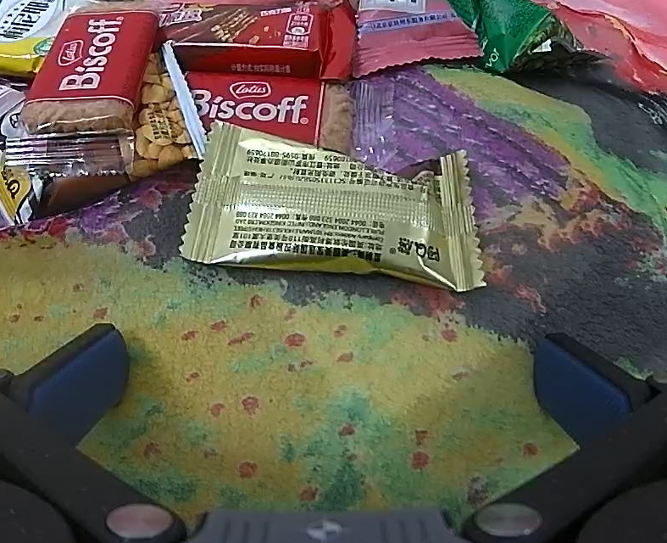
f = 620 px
| viewer distance to the gold pack seen at (335, 211) | 16.5cm |
| point (607, 86) observed depth | 20.4cm |
| measured depth of point (278, 51) | 19.5cm |
| depth of point (402, 430) | 14.6cm |
